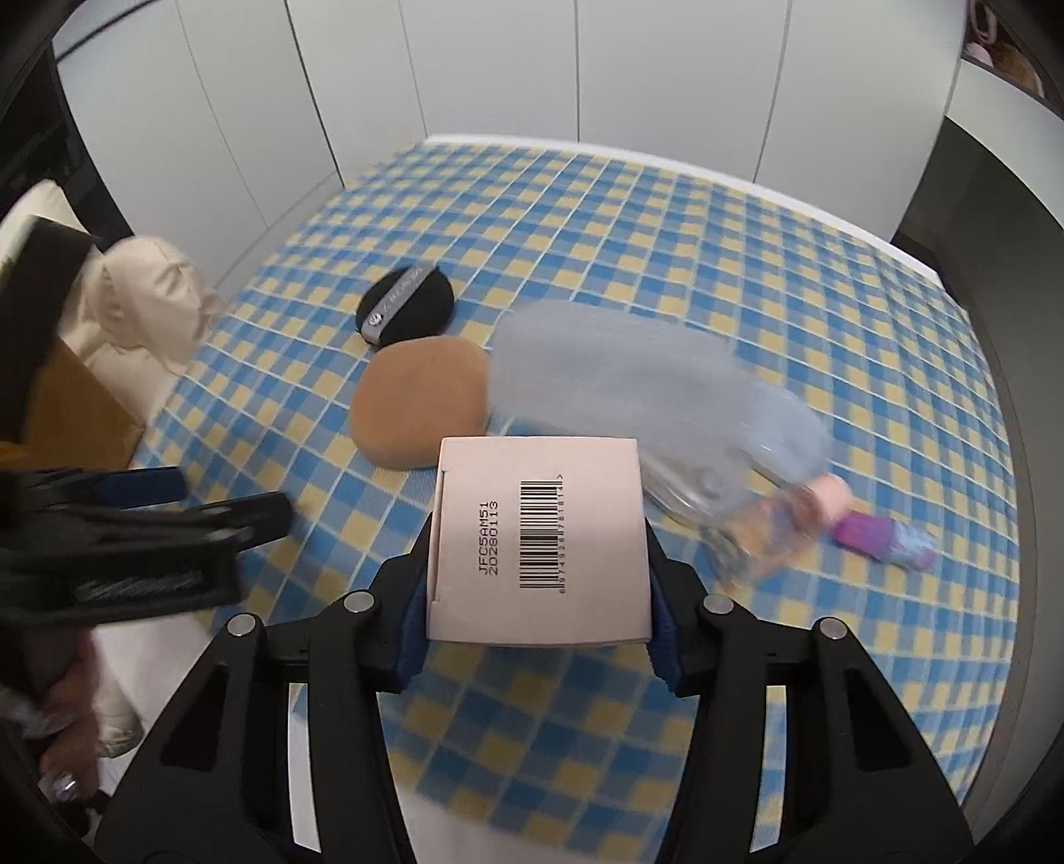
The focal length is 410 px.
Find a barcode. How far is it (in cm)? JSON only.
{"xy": [540, 556], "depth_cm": 8.7}
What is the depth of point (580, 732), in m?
0.107
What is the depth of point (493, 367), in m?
0.179
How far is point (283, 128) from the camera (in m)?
0.864
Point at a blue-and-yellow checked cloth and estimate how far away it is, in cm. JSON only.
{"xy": [563, 748], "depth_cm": 10.4}
